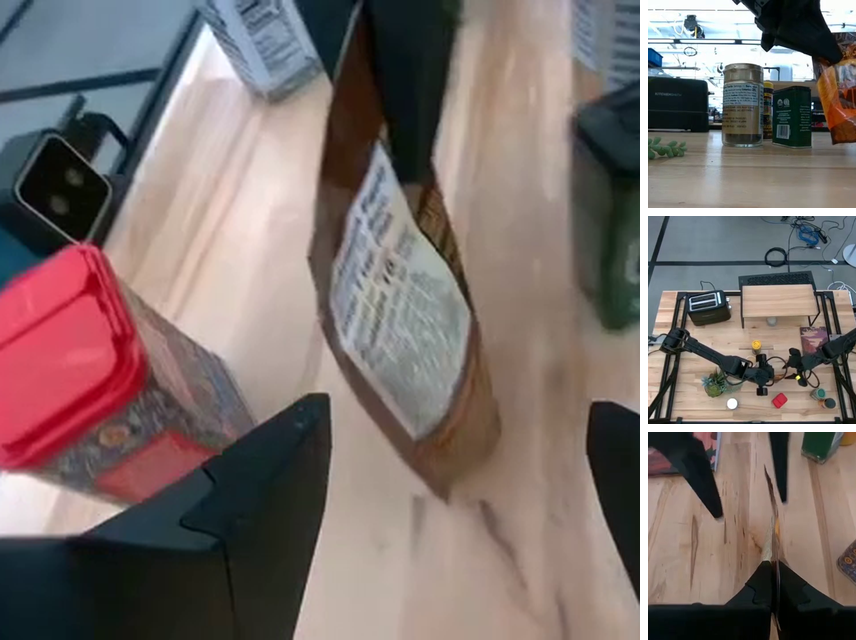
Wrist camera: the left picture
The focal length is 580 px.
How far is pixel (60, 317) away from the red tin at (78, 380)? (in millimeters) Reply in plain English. I'd say 26 millimeters.
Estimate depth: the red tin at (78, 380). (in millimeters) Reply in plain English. It's roughly 163 millimeters from the lens.
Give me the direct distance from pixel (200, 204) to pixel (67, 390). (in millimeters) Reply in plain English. That's roughly 170 millimeters.
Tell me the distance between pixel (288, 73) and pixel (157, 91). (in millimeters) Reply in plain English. 107 millimeters or so.
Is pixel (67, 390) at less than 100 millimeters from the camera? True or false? false
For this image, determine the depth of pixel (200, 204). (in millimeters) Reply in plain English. 314 millimeters.
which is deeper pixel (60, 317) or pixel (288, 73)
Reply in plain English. Pixel (288, 73), it's more distant.
